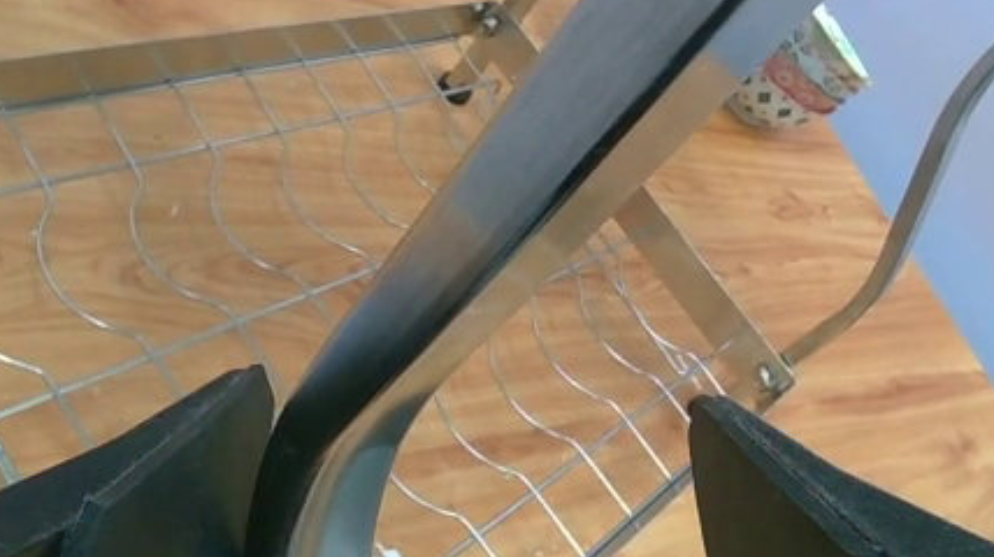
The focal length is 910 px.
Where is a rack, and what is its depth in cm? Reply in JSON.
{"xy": [389, 210], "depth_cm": 51.0}
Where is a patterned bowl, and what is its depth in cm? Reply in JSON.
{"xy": [818, 70], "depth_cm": 72.2}
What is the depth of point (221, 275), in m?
0.427
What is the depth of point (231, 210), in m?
0.450
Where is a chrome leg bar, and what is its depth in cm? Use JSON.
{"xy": [565, 175], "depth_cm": 8.3}
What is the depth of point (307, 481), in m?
0.119
